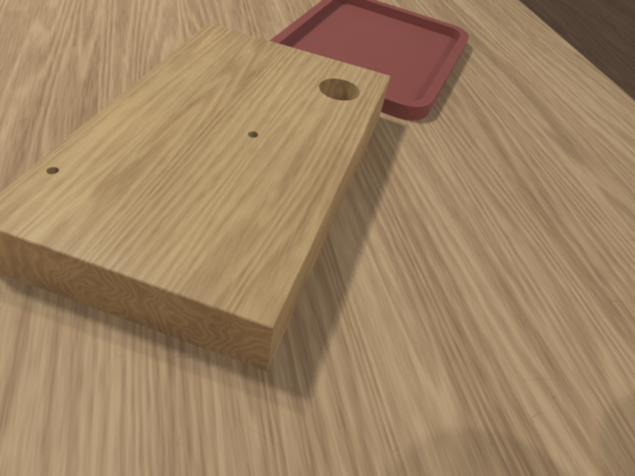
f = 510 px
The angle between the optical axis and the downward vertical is 45 degrees.
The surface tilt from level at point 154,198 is 0 degrees.
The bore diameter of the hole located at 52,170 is 5 millimetres.
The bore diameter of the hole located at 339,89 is 26 millimetres.
